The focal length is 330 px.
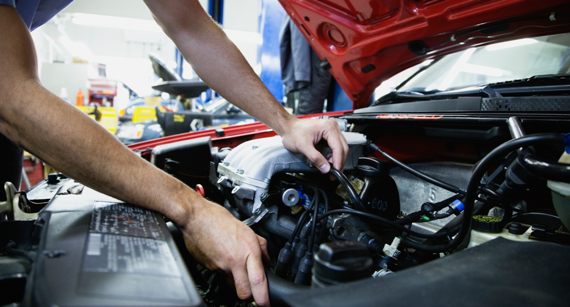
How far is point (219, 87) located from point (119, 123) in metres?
5.48

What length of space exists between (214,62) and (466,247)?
0.90 meters

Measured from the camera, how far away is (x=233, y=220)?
69 centimetres

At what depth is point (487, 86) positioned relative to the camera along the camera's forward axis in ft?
3.35

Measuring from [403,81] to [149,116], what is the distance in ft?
13.0

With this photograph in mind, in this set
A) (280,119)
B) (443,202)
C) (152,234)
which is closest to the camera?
(152,234)

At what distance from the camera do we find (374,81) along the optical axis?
5.17 ft

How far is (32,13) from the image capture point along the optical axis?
0.98 m

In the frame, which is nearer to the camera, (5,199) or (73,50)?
(5,199)

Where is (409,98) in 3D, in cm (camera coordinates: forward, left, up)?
(127, -48, 21)

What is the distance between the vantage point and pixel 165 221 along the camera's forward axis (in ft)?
2.30

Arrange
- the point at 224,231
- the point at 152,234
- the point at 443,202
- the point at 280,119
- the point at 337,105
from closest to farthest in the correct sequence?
1. the point at 152,234
2. the point at 224,231
3. the point at 443,202
4. the point at 280,119
5. the point at 337,105

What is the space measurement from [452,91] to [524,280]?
0.89 meters

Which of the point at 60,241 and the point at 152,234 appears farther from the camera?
the point at 152,234

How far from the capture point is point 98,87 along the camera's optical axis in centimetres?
685

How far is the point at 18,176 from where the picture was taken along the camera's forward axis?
1246mm

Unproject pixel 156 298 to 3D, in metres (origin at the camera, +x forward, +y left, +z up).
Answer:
(0.37, 0.15, -0.16)

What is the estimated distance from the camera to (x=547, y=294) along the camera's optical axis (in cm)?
40

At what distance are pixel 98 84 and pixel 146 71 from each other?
5922 mm

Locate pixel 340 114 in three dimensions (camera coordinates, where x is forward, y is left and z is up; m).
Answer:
(1.58, -0.27, 0.19)

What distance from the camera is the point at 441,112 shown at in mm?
1017

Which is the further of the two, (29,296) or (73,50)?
(73,50)

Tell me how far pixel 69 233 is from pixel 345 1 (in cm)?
116
